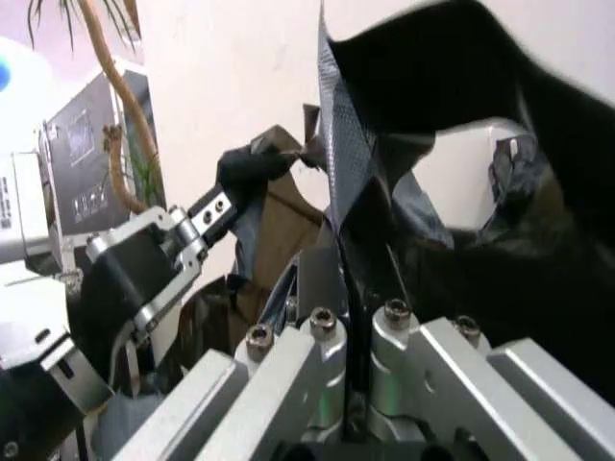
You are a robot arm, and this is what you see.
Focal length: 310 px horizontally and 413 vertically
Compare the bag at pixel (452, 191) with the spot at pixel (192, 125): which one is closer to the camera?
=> The bag at pixel (452, 191)
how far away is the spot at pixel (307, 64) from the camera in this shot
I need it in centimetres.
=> Around 54.6 centimetres
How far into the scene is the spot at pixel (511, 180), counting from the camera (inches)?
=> Around 15.9 inches
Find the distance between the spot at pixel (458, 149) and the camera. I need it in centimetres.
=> Around 46.6 centimetres
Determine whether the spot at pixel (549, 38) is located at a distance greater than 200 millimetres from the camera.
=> Yes
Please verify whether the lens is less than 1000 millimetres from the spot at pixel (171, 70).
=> Yes
